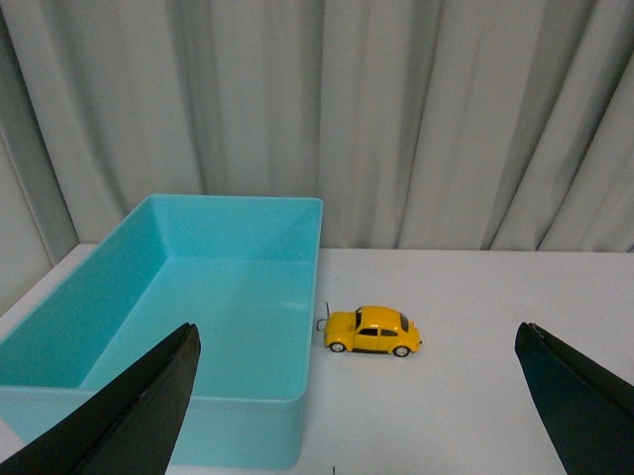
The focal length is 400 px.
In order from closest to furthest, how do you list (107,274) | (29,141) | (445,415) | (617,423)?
(617,423) → (445,415) → (107,274) → (29,141)

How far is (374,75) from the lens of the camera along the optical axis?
1.555 ft

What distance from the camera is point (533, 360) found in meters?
0.094

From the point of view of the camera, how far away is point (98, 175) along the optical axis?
557 mm

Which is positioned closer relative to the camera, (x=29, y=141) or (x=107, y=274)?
(x=107, y=274)

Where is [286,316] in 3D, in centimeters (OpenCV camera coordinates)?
(-3.7, 9.0, 48.6)

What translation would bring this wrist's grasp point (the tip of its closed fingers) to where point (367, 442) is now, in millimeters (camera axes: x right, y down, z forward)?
(36, 156, 247)

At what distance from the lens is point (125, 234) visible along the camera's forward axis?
0.476 metres

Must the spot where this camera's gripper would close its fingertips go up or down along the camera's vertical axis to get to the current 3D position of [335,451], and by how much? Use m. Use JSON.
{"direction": "down", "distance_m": 0.160}

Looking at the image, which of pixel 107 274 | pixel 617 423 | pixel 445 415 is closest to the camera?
pixel 617 423

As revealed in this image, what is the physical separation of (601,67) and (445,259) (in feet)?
1.000

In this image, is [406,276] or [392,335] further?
[406,276]

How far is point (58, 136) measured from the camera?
52.9cm

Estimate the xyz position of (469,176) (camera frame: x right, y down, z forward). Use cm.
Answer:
(21.0, -9.2, 54.2)

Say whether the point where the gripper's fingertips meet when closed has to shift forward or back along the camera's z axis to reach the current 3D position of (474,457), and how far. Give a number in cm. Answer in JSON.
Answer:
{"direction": "forward", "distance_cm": 23.7}

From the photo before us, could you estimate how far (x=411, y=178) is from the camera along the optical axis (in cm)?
55.2

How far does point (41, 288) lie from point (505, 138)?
0.649m

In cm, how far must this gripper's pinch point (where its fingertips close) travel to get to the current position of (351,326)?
33.8

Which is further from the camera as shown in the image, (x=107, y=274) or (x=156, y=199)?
(x=156, y=199)

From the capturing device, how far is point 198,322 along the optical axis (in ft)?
1.554

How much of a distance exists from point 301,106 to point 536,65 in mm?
288

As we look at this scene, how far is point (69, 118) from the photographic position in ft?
1.670

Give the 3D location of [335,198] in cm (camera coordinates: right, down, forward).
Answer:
(2.7, -6.5, 57.2)

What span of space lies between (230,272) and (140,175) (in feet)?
0.633

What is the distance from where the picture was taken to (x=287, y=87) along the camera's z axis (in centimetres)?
48.8

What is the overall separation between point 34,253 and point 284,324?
36.8 cm

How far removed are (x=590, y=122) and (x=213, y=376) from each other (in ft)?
1.834
